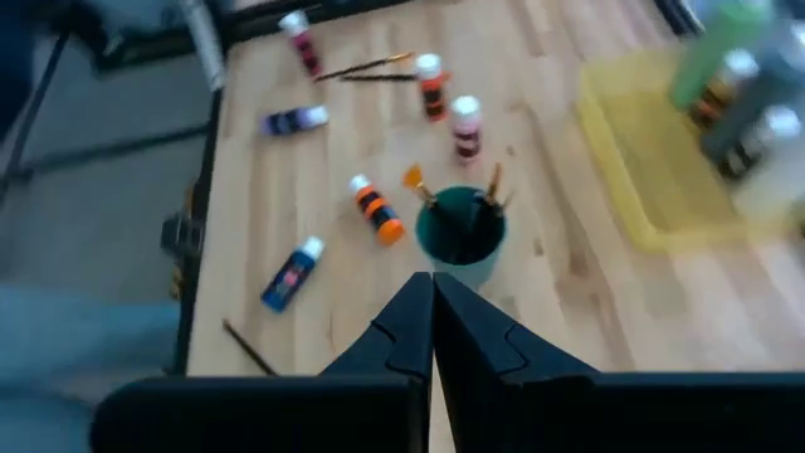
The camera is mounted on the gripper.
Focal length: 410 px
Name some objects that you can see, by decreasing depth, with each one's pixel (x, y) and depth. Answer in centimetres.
- purple paint bottle: [283, 123]; 61.9 cm
- pink paint bottle: [294, 24]; 61.6 cm
- orange paint bottle: [429, 72]; 52.7 cm
- orange paint bottle: [374, 206]; 51.7 cm
- blue paint bottle: [299, 264]; 50.1 cm
- yellow plastic tray: [666, 194]; 49.0 cm
- pink paint bottle: [466, 110]; 47.8 cm
- green cup: [464, 242]; 43.0 cm
- green paint bottle: [735, 23]; 42.5 cm
- paintbrush: [487, 208]; 39.2 cm
- blue paint bottle: [780, 79]; 38.6 cm

